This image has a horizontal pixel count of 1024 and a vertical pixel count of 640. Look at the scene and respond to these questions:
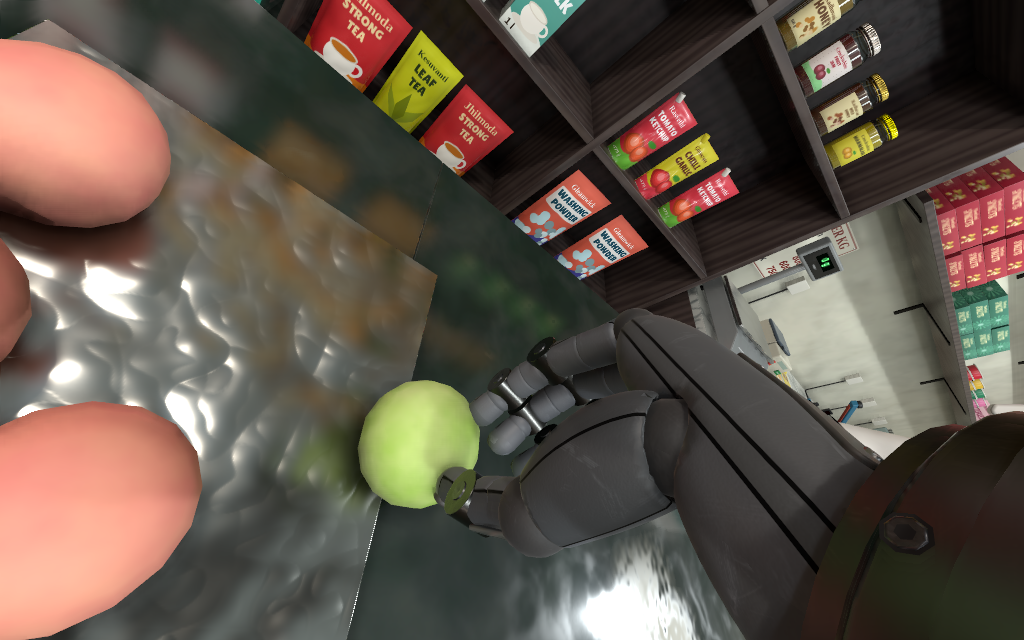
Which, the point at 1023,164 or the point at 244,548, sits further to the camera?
the point at 1023,164

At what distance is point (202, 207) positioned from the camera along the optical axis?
0.153 metres

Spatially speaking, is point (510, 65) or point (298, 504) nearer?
point (298, 504)

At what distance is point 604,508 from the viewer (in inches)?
3.06

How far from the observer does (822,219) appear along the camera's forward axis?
3.873 feet

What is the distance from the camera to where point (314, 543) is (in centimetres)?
13.9

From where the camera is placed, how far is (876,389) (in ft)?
8.196

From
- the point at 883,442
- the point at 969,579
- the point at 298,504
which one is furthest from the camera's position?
the point at 883,442

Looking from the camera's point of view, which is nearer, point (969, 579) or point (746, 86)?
point (969, 579)

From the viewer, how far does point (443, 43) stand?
1.125 m

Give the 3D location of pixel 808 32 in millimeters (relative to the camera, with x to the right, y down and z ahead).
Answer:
(596, -578, 808)

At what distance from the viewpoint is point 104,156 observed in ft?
0.346

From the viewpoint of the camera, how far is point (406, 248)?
0.228 metres

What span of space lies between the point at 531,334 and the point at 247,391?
0.589ft

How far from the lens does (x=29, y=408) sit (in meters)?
0.104

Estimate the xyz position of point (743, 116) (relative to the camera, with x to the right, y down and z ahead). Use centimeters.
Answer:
(70.4, -61.8, 122.2)

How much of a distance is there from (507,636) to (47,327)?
0.204 metres

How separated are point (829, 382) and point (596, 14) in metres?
2.536

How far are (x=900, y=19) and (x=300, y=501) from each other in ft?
5.190

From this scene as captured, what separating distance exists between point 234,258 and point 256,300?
0.060 ft

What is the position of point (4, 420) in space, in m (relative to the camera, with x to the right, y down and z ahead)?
(-0.127, 0.025, 0.101)

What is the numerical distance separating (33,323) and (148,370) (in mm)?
28

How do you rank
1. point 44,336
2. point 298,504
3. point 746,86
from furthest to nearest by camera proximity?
point 746,86
point 298,504
point 44,336
